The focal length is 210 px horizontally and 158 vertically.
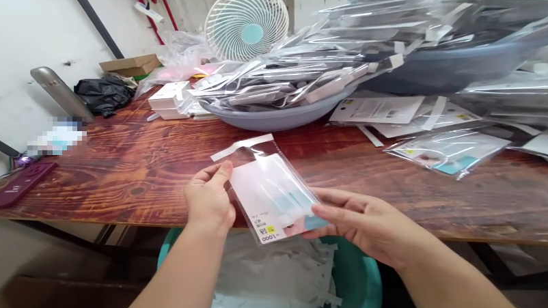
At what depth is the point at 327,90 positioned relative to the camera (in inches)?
14.93

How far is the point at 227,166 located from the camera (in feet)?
1.004

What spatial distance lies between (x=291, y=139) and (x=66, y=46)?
3.183 ft

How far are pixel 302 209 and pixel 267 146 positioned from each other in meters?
0.119

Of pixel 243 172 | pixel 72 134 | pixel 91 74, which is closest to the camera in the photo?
pixel 243 172

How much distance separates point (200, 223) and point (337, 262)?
27.0cm

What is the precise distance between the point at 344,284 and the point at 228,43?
696mm

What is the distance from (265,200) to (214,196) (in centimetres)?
6.8

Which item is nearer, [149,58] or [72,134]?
[72,134]

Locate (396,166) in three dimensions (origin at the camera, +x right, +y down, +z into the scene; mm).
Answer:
(189, 27, 409)

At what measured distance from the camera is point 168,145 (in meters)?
0.489

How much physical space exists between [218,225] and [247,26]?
58.4cm

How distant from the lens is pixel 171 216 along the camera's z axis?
1.073 ft

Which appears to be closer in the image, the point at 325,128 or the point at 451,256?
the point at 451,256

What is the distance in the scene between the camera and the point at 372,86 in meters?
0.549

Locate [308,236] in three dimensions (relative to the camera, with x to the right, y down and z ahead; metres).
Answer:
(0.037, 0.128, 0.273)

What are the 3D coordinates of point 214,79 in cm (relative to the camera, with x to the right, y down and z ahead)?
(-13.8, -23.3, 48.4)

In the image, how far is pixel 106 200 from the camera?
356 millimetres

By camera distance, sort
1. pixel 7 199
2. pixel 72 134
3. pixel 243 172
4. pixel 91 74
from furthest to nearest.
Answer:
pixel 91 74 → pixel 72 134 → pixel 7 199 → pixel 243 172

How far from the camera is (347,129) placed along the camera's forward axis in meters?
0.495

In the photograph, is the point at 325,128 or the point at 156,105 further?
the point at 156,105

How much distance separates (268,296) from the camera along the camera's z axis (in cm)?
35.6

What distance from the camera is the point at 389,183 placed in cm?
37.9
